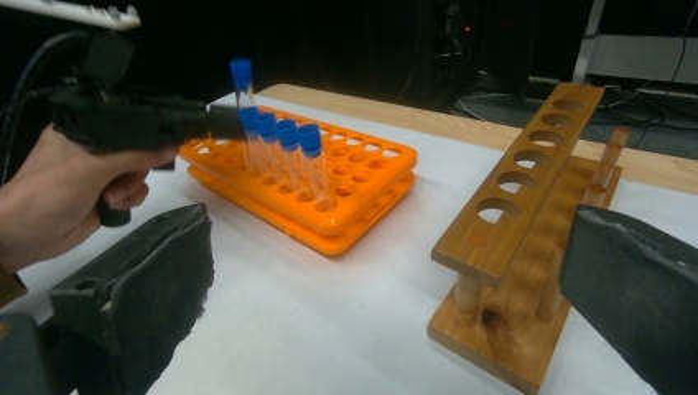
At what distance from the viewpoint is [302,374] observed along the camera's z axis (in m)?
0.225

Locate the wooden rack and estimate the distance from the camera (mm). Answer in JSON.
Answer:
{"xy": [527, 190], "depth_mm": 213}

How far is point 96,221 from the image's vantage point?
28.5cm

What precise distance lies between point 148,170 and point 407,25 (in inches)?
55.36

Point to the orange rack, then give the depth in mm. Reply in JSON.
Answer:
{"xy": [362, 193], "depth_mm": 286}

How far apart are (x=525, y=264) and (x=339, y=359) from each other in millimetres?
145

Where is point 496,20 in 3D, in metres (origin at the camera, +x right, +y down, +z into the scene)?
(0.743, -0.886, 1.786)

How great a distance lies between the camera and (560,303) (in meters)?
0.225

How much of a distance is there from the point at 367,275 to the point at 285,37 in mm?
1524

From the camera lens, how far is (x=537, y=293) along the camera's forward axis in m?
0.232

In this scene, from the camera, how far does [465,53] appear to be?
1901 mm

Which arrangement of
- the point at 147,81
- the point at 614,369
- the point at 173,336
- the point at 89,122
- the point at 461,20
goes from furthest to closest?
the point at 461,20, the point at 147,81, the point at 89,122, the point at 614,369, the point at 173,336

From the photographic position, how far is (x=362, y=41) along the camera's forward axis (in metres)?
1.529

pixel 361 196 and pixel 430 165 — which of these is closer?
pixel 361 196

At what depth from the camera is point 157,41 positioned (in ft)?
3.496

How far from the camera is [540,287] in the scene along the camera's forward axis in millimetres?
236

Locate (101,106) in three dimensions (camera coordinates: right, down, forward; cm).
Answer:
(-16.1, -5.9, 23.1)

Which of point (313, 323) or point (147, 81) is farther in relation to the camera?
point (147, 81)

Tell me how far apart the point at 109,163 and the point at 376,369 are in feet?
0.753
